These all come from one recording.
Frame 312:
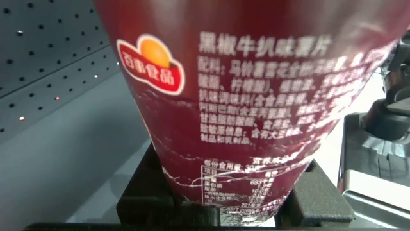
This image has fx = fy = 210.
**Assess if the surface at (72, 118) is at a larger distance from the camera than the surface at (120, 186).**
Yes

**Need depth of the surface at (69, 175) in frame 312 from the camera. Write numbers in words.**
Two hundred forty millimetres

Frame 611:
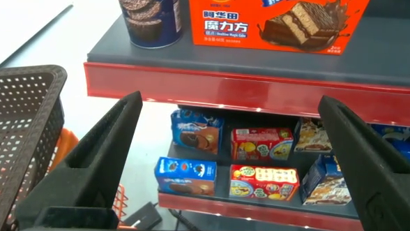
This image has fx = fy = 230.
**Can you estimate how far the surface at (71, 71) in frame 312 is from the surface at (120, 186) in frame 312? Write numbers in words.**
Two hundred one millimetres

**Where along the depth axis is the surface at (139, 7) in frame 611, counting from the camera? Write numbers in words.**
Two hundred thirty-four millimetres

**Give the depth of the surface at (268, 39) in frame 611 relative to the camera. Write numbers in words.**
Two hundred forty-nine millimetres

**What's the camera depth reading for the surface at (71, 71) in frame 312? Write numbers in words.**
Three hundred eighteen millimetres

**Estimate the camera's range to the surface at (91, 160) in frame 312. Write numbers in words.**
Two hundred fifty-seven millimetres

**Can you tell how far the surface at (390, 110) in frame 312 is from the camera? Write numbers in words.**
Four hundred thirty-two millimetres

